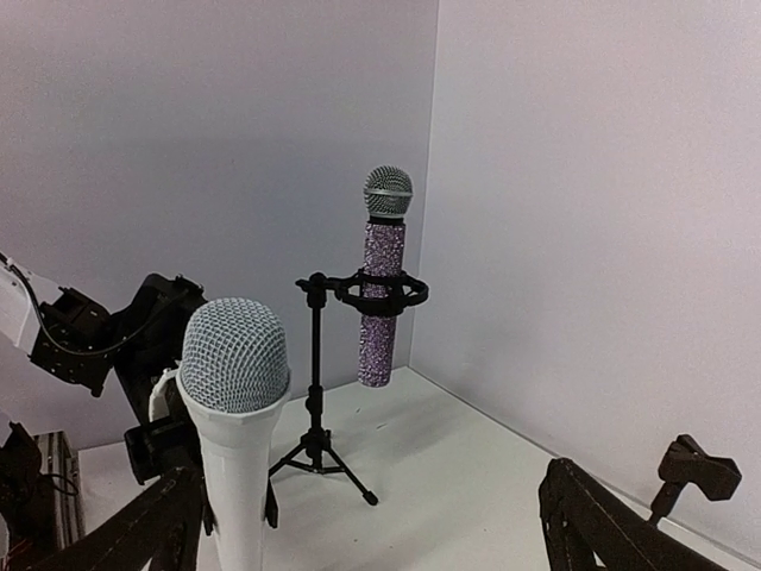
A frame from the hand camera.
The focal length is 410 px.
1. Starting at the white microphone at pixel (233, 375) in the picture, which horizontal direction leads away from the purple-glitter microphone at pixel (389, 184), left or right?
left
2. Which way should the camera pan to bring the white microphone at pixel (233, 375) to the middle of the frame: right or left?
left
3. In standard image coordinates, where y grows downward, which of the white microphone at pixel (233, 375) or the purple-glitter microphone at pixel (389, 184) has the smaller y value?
the purple-glitter microphone
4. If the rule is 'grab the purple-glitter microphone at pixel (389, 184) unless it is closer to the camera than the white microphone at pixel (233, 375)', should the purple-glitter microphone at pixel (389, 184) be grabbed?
yes
